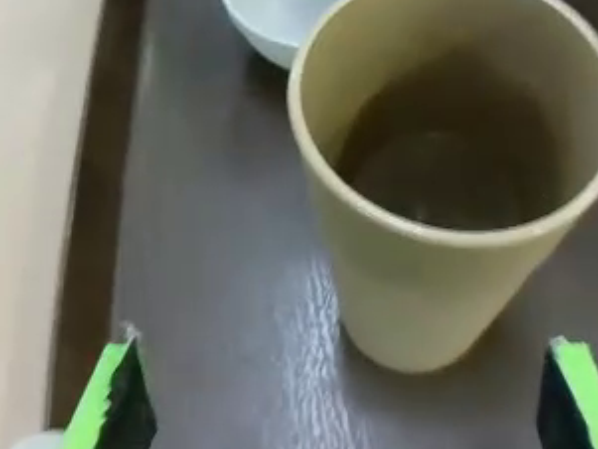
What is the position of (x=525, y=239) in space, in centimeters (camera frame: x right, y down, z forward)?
(5.1, 0.4, 15.8)

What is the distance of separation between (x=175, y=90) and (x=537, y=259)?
0.838 ft

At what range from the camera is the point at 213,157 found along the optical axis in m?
0.36

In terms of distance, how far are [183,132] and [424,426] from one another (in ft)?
0.63

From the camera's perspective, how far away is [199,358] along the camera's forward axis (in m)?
0.32

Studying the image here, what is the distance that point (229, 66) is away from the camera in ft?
1.28

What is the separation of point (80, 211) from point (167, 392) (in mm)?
95

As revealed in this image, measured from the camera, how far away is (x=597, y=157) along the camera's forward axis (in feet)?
0.58

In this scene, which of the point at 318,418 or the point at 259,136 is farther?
the point at 259,136

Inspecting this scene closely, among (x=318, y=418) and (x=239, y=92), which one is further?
(x=239, y=92)

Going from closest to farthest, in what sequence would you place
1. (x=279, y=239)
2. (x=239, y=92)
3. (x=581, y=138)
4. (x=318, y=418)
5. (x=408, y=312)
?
(x=581, y=138) → (x=408, y=312) → (x=318, y=418) → (x=279, y=239) → (x=239, y=92)

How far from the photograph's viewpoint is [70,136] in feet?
1.25

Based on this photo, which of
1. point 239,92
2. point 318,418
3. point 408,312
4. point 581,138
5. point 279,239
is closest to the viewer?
point 581,138

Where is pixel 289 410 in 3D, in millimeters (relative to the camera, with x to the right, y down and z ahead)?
(-5, 80, 304)

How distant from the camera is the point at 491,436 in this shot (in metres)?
0.29

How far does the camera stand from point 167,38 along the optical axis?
1.323 ft

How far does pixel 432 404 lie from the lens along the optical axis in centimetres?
30.0

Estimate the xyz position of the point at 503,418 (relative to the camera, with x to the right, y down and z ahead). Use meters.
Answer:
(0.087, 0.085, 0.295)

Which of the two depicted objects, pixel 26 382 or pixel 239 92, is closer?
pixel 26 382

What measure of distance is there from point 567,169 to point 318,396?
15.2cm

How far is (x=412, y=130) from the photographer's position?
0.876ft

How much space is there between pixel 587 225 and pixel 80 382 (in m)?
0.24

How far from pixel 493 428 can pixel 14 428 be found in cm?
21.5
